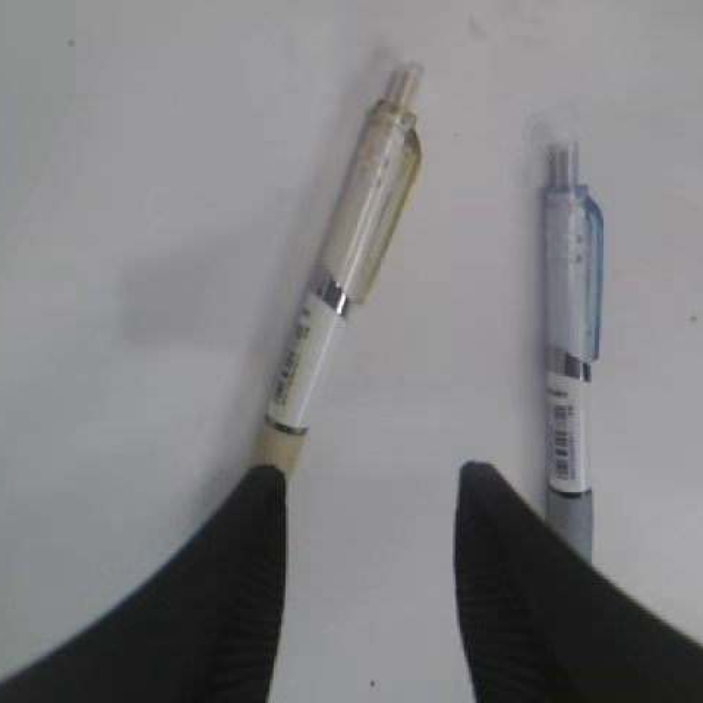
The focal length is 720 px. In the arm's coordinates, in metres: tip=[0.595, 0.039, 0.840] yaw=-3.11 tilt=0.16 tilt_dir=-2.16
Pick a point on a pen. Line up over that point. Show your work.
Pen: at (573, 223)
Spot straight below the gripper: (341, 380)
Gap right in the image ≈ 0.059 m
Gap up in the image ≈ 0.041 m
Image right, in the arm's axes = (cos(yaw), sin(yaw)) = (cos(-3.11), sin(-3.11)) = (-1.000, -0.032)
Image up, in the arm's axes = (-sin(yaw), cos(yaw)) = (0.032, -1.000)
Move = gap right * image right + gap up * image up = 0.059 * (-1.000, -0.032) + 0.041 * (0.032, -1.000) = (-0.058, -0.043) m
Goal = tip + move = (0.595, 0.039) + (-0.058, -0.043) = (0.537, -0.004) m
Distance to move = sqrt((-0.058)^2 + (-0.043)^2) = 0.072 m
Already lined up (within 0.02 m)? 0.072 >= 0.02, so no
